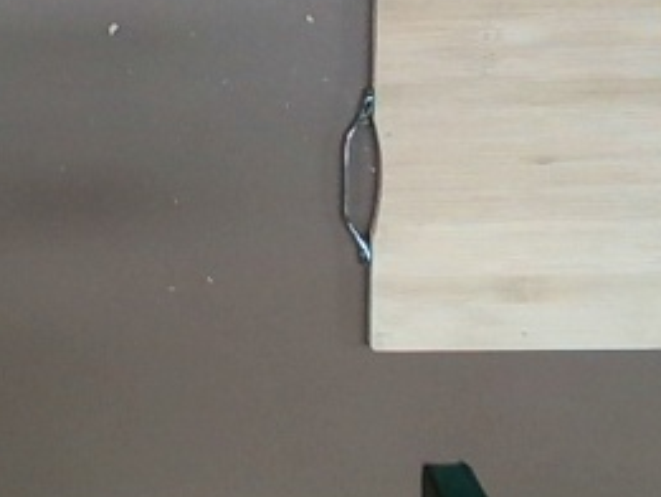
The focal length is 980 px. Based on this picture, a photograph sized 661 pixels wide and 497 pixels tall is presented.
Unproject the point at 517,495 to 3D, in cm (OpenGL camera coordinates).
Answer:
(12.7, -16.9, -73.1)

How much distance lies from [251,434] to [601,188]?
11.23 inches

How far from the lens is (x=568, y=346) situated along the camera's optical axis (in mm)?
679

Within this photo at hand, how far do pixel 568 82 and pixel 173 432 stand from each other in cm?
35.2

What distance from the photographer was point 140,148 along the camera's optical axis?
24.34 inches

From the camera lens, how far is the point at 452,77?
0.607 meters

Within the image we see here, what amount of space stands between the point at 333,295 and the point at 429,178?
103 mm

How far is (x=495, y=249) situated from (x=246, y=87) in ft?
0.622

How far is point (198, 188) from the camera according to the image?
631mm

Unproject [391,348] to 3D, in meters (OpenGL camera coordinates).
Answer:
(0.038, -0.064, -0.667)

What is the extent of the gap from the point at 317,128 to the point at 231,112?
0.182ft

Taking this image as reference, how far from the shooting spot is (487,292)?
0.660 metres

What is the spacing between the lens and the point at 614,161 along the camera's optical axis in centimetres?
63.5

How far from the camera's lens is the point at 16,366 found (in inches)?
26.24

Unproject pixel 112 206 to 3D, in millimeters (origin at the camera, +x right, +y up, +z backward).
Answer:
(-143, 27, -631)

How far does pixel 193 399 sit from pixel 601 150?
0.314m

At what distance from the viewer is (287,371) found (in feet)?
2.241

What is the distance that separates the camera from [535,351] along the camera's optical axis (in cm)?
67.9
